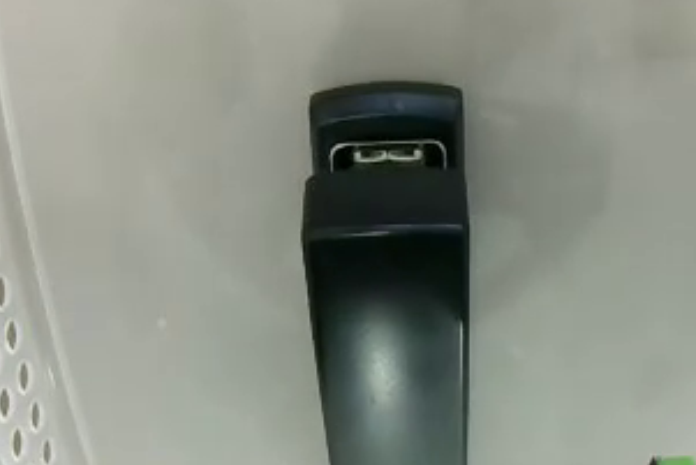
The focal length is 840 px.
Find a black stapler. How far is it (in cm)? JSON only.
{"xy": [389, 345], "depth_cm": 14.7}
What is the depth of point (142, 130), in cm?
18.0
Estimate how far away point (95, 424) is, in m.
0.211
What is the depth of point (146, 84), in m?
0.175
